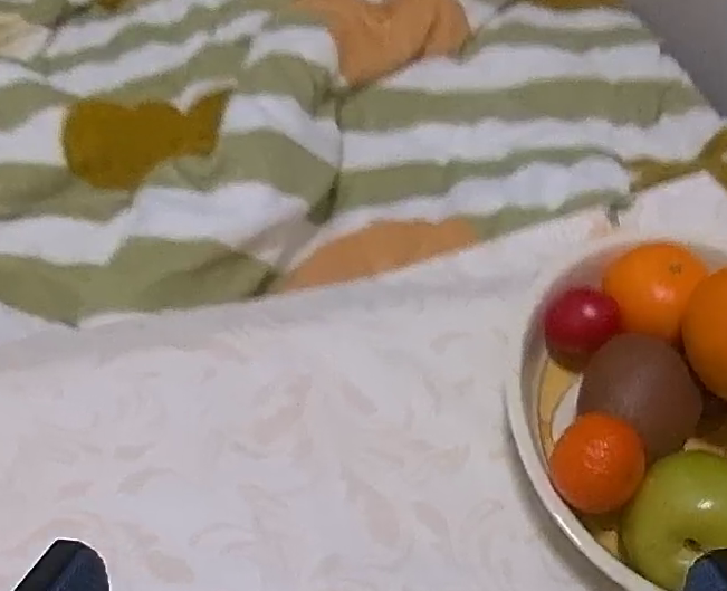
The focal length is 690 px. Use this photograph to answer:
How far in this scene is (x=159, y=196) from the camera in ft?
1.877

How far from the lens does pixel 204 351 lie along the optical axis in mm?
310

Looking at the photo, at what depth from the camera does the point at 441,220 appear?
586 millimetres

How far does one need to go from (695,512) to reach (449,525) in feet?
0.320

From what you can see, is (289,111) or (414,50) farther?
(414,50)

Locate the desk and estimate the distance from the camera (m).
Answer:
(203, 475), 0.271 m

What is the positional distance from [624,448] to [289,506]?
0.131 m

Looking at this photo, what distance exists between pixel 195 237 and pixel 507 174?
30.1 cm

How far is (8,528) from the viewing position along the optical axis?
248 millimetres

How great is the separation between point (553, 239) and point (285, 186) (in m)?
0.270

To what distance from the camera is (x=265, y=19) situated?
78.9 centimetres

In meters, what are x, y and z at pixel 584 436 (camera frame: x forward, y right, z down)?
(0.227, 0.077, 0.048)

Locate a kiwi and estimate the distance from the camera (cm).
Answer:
(639, 390), 25.3 cm

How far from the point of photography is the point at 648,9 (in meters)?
1.094

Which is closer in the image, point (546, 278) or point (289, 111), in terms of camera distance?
point (546, 278)

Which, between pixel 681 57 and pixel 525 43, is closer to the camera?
pixel 525 43

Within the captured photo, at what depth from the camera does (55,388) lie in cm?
29.3

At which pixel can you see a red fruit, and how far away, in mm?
(581, 321), 283 mm

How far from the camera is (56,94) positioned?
67.5 cm

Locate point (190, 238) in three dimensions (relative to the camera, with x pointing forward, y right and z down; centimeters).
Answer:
(52.7, -13.5, -4.6)
